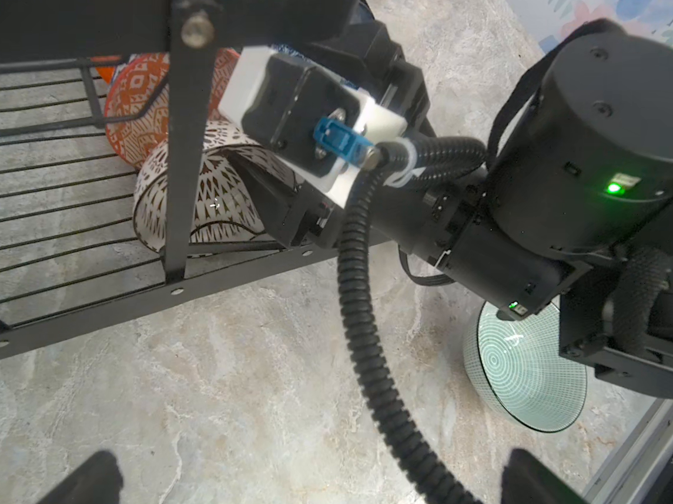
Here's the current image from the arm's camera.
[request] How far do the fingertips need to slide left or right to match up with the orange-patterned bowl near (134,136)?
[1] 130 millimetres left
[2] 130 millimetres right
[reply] [1]
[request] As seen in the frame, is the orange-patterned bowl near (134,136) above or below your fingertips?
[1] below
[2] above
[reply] [2]
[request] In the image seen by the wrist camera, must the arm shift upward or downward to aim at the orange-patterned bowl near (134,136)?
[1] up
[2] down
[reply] [1]
